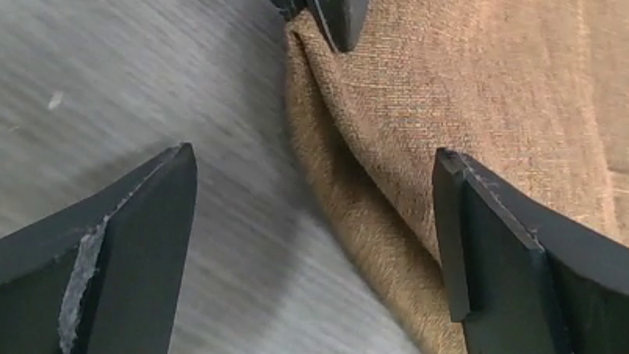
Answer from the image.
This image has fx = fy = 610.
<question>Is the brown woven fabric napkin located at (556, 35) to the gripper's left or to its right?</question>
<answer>right</answer>
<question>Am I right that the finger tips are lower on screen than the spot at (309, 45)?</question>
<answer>yes</answer>
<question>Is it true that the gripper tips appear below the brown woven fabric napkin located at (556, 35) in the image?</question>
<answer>yes</answer>
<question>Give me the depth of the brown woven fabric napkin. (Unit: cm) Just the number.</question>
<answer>24.0</answer>
